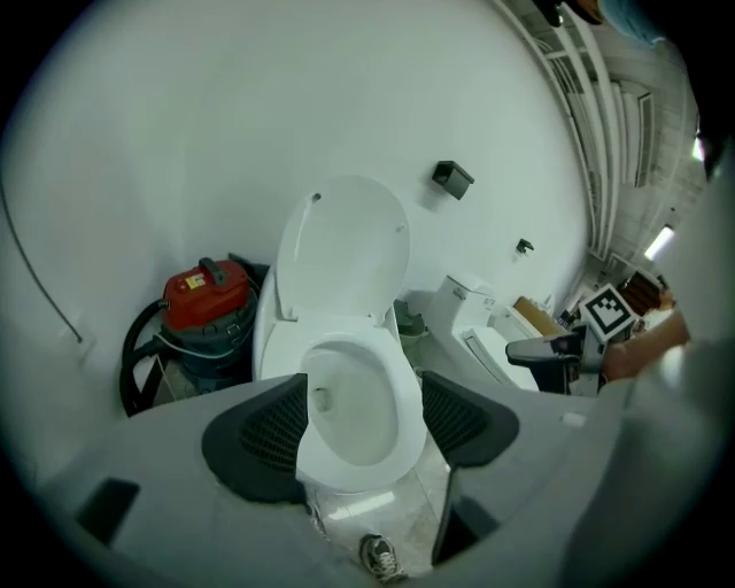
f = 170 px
At what distance from the camera does the spot at x=293, y=185 appear?
[A] 1.76 metres [B] 0.60 metres [C] 1.03 metres
[B]
Judging from the image, how far is the spot at x=311, y=445 from the spot at x=293, y=185?
[A] 0.50 metres [B] 0.80 metres
[B]
Which has the larger distance to the camera, the spot at x=339, y=426 or the spot at x=392, y=185?
[A] the spot at x=339, y=426 [B] the spot at x=392, y=185
[B]
The spot at x=311, y=445 or the spot at x=422, y=138, farther from camera?
[A] the spot at x=311, y=445 [B] the spot at x=422, y=138
[B]
Checking: how far is the spot at x=260, y=233 from my camera right now?
[A] 0.32 metres [B] 0.65 metres
[B]
